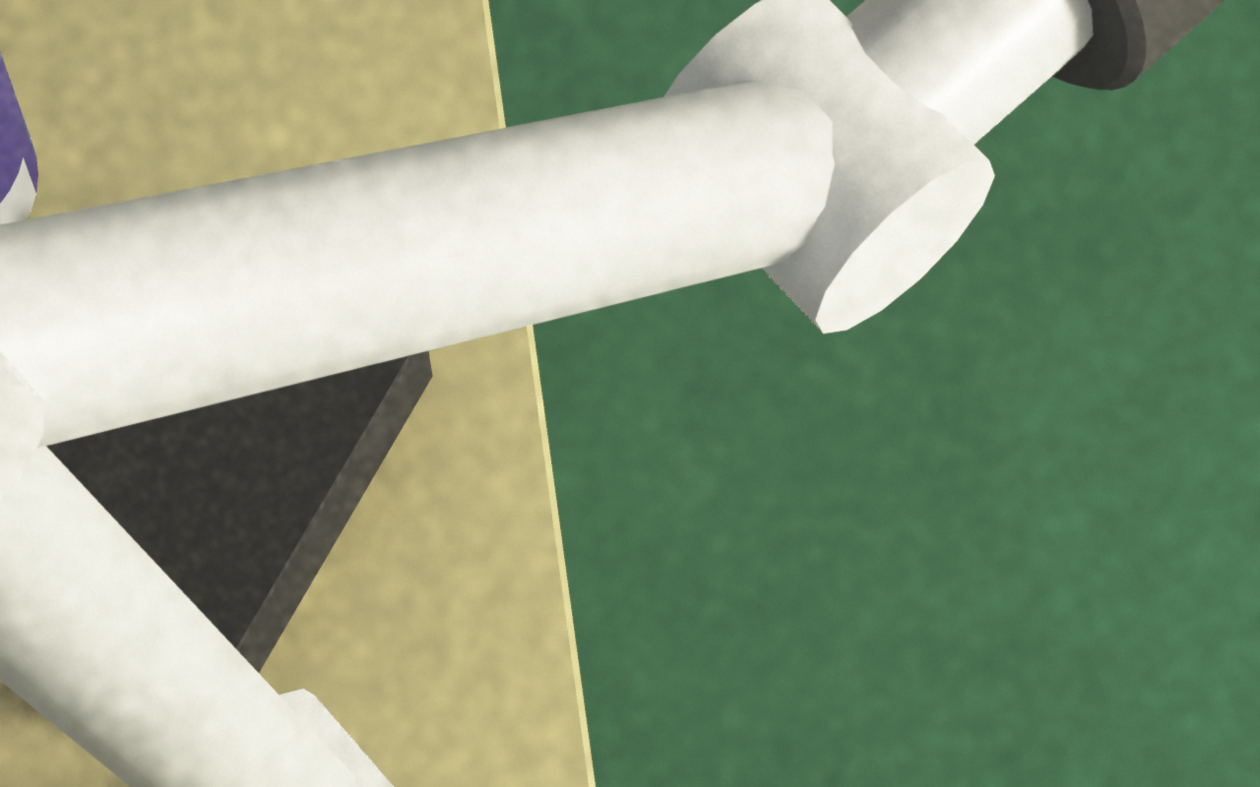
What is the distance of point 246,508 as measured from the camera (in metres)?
1.186

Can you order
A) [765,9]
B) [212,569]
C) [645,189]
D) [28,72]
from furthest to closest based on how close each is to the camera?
[28,72] → [212,569] → [765,9] → [645,189]

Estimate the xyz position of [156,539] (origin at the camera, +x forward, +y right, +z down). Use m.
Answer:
(1.183, -0.144, 0.044)

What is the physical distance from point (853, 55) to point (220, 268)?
203 mm

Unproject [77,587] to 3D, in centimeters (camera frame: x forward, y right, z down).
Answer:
(78.2, -11.1, 3.9)

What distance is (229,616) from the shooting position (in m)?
1.173

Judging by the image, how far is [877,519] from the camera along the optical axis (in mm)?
1876

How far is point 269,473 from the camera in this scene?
3.906 ft

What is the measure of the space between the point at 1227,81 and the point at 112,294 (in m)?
1.325

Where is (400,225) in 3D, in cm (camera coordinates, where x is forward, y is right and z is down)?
(76.3, -4.5, -3.3)

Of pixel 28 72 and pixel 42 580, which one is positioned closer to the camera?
pixel 42 580

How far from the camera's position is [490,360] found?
4.081ft

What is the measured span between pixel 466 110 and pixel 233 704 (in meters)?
0.407

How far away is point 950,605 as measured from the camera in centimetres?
185.8

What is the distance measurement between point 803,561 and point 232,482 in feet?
2.333

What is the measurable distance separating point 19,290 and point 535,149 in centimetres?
14.4

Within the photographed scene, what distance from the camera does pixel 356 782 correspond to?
42.03 inches

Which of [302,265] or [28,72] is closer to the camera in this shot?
[302,265]

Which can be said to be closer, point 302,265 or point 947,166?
point 302,265

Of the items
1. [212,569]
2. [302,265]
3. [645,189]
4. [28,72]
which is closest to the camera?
[302,265]

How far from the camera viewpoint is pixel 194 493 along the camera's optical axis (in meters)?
1.188

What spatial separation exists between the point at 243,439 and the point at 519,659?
109mm

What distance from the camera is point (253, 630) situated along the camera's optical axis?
3.855 feet
